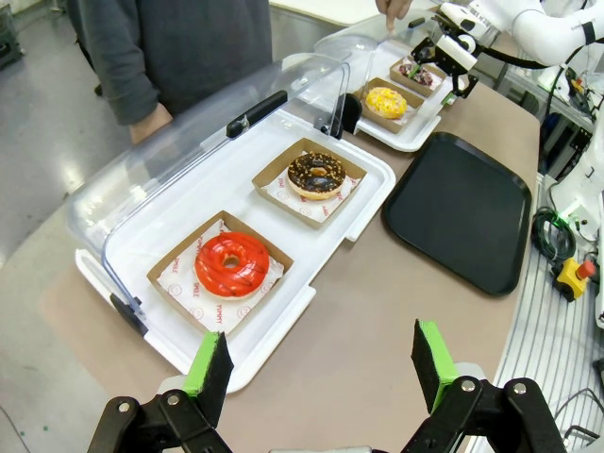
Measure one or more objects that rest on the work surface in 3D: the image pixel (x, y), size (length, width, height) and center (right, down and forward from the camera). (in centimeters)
1. white display case: [204, 164], [46.3, 28.8, 21.2], [-6.3, -6.9, 43.0] cm

